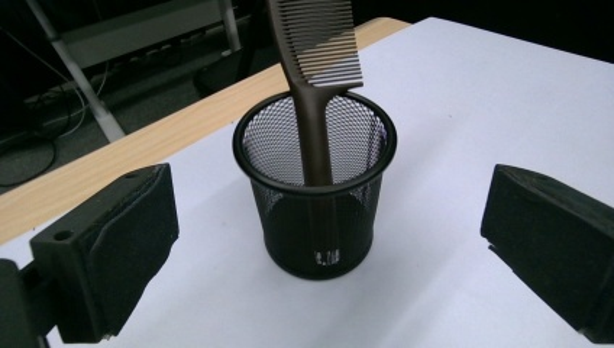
real distance pixel 131,287 to pixel 254,122:
13 cm.
pixel 435,206 depth from viewpoint:
26 cm.
pixel 532,61 observed depth:
41 cm.
pixel 254,122 observed depth:
19 cm.
